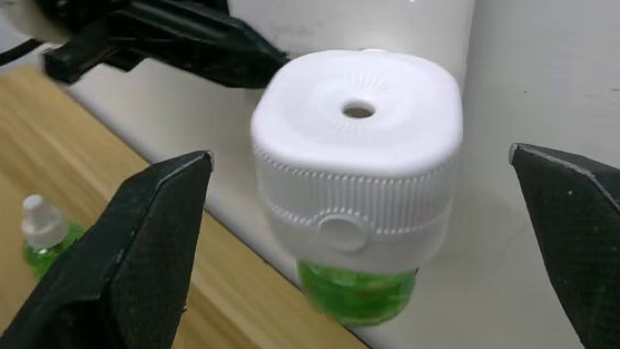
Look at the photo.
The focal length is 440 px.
Any idea how wide the mosquito repellent heater located at (356, 157) is?

2.0 inches

how big is the mosquito repellent heater located at (356, 157) lengthwise

3.5 inches

Could you estimate how far the mosquito repellent heater located at (356, 157) is from the camera?

4.0 inches

